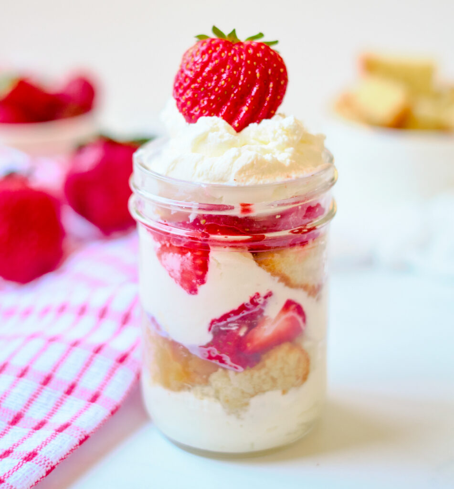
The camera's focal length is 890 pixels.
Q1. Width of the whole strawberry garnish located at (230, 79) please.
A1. Approximately 3.9 cm

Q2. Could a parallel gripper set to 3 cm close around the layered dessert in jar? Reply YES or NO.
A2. NO

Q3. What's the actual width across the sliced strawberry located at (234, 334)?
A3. Approximately 2.0 cm

